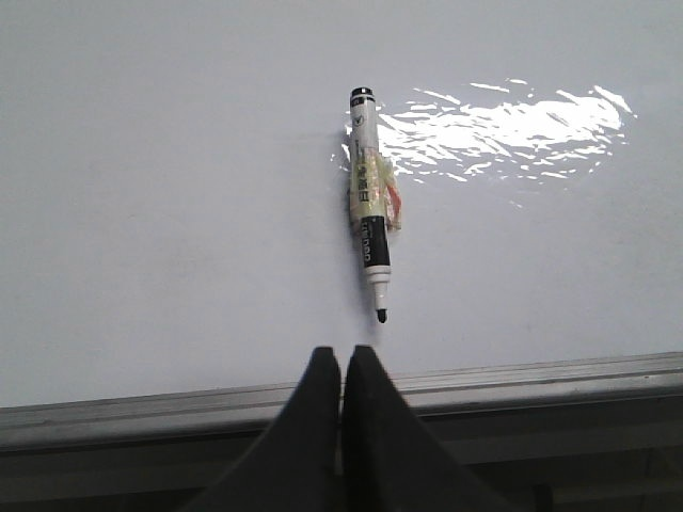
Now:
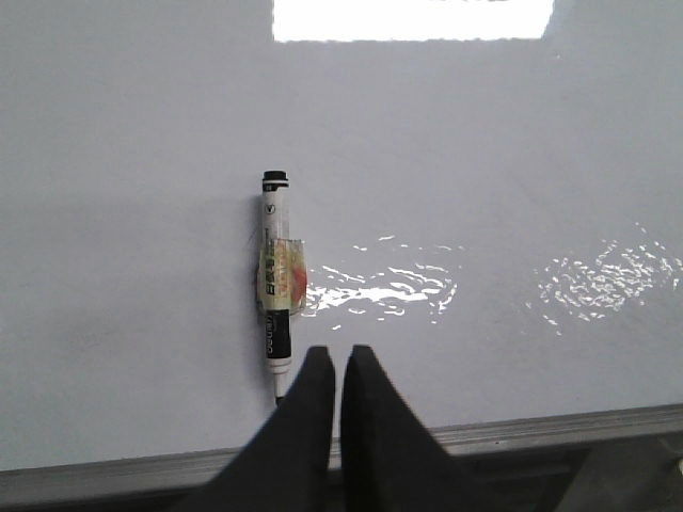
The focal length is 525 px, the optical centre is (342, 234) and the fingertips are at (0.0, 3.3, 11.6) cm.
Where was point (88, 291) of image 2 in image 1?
[187, 221]
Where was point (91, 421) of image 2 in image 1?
[190, 347]
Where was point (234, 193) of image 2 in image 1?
[323, 128]
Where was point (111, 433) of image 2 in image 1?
[209, 360]
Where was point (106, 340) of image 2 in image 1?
[205, 266]
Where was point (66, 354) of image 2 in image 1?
[168, 280]
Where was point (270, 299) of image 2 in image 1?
[364, 206]
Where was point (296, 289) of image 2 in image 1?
[390, 203]
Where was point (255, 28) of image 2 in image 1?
out of view
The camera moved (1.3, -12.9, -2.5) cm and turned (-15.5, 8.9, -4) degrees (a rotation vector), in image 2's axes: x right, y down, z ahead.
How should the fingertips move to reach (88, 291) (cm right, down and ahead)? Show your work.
In image 1: (187, 221)
Lens distortion: small
With the camera's turn undone = (187, 221) rotated by (15.5, -8.9, 4) degrees = (89, 53)
Parallax in y = 53 - 291 = -238 px
Pixels from centre = 53 - 234 = -181 px
Depth = (focal length · move down - pixels from centre · move ahead) / parallax = (525 · (-12.9) - (-181) · (-2.5)) / (-238) = (-6772.5 - 452.5) / (-238) = -7225 / (-238) = 30.4 cm
Right of the camera ≈ -14.5 cm
Down from the camera ≈ 3.3 cm
From the fingertips = (right, down, depth) - fingertips = (-14.5, 3.3, 30.4) - (0.0, 3.3, 11.6) = (-14.5, 0.0, 18.8) cm
Would the fingertips close on that exact spot? no
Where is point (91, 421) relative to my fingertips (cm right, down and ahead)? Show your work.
In image 1: (190, 347)
Lens distortion: small
With the camera's turn undone = (190, 347) rotated by (15.5, -8.9, 4) degrees = (97, 191)
Parallax in y = 191 - 421 = -230 px
Pixels from centre = 191 - 234 = -43 px
Depth = (focal length · move down - pixels from centre · move ahead) / parallax = (525 · (-12.9) - (-43) · (-2.5)) / (-230) = (-6772.5 - 107.5) / (-230) = -6880 / (-230) = 29.9 cm
Right of the camera ≈ -14.1 cm
Down from the camera ≈ 10.5 cm
From the fingertips = (right, down, depth) - fingertips = (-14.1, 10.5, 29.9) - (0.0, 3.3, 11.6) = (-14.1, 7.2, 18.3) cm
Would the fingertips close on that exact spot? no
